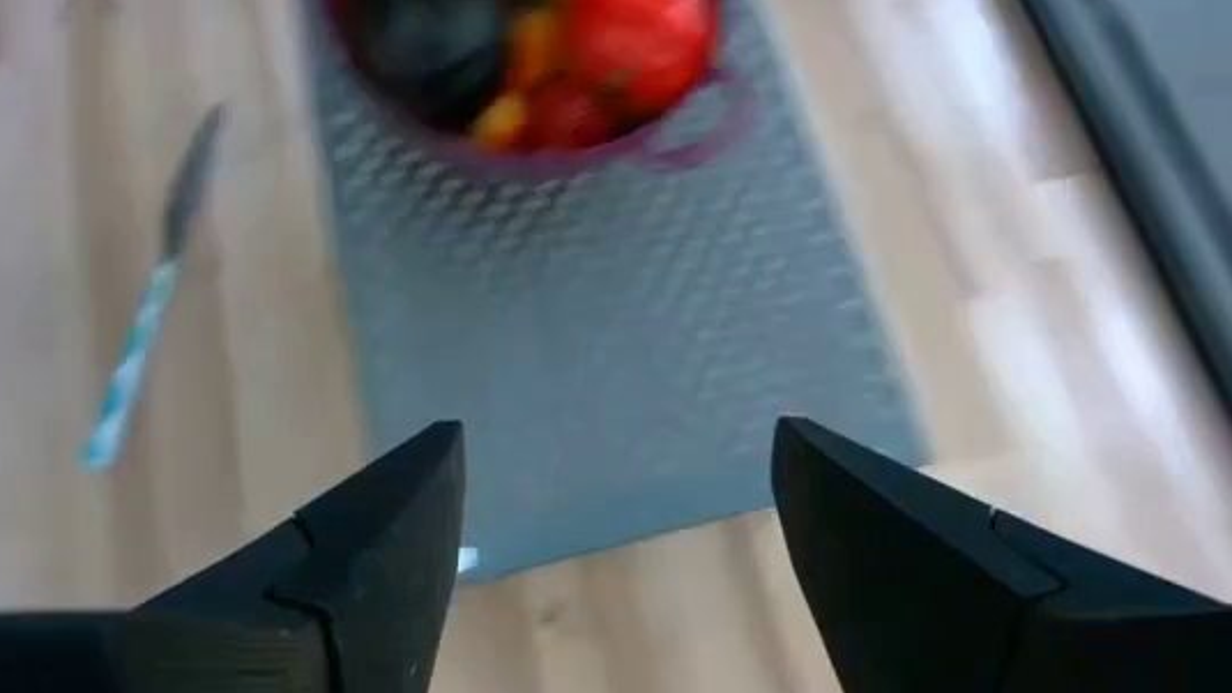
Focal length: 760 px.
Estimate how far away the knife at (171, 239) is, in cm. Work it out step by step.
Actual span: about 23.0 cm
Edge pixels: (96, 470), (215, 106)
Span in the image = sqrt((215 - 96)^2 + (470 - 106)^2) = 383 px
Distance = focal length * actual span / span in the image = 760 * 23.0 / 383 = 45.6 cm
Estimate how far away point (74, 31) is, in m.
0.481
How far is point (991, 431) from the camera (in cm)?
45.3
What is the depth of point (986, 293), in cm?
48.2
